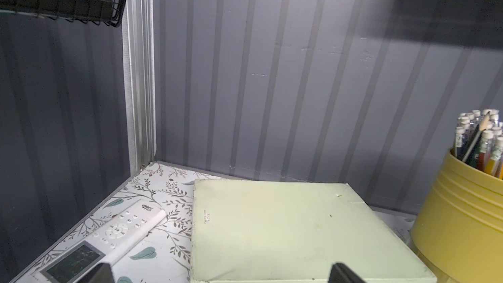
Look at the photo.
(1) If a robot that mixes up left and right were told to grab the one on the left in this view, which of the white remote or the pale green book would it grab?
Solution: the pale green book
(2) Suppose the picture is rotated 180 degrees. Which side of the gripper would the pale green book then be on, right or left?
Solution: left
(3) Which direction, left or right, would you tug the white remote to get it farther from the middle of the image?
Solution: left
